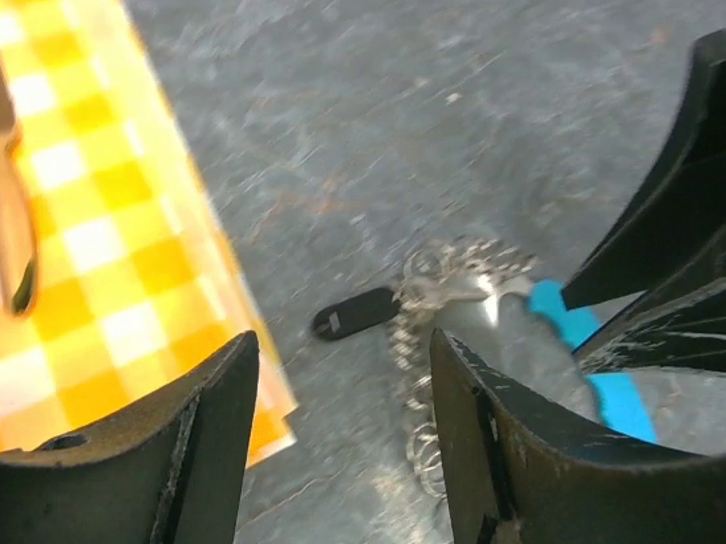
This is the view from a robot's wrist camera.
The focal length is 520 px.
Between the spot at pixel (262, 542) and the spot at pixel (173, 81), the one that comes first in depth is the spot at pixel (262, 542).
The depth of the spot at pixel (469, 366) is 11.8 centimetres.
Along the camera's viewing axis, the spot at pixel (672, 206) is 20.7 centimetres out.
